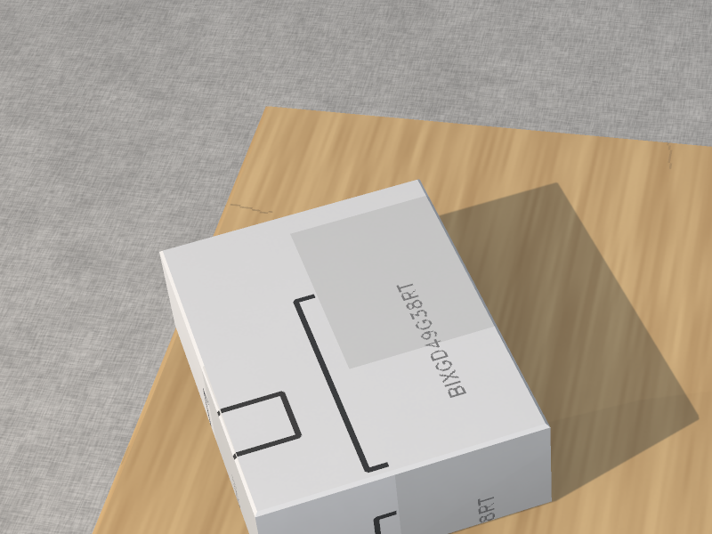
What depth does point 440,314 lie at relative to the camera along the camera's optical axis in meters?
0.463

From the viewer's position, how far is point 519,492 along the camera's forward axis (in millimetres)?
449

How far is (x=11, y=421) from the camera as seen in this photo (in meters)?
1.700

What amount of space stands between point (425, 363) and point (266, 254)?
0.055 meters

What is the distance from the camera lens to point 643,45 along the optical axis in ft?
6.553

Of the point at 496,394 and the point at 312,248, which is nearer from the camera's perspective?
the point at 496,394

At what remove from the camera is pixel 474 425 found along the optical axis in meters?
0.437

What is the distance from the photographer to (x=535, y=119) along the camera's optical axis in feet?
6.328

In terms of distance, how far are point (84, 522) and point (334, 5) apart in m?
0.718

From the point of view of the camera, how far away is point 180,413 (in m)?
0.485

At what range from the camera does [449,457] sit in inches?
17.01

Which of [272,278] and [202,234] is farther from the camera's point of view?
[202,234]

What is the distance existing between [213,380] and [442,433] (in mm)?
57

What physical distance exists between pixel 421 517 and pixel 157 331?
1.334 m

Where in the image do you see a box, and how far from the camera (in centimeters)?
(357,373), 45.1 centimeters

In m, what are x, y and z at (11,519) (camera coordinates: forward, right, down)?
(1.622, -0.290, 0.212)

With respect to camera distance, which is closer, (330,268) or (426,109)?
(330,268)

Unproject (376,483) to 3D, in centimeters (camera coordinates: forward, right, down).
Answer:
(43.0, 0.4, 4.8)
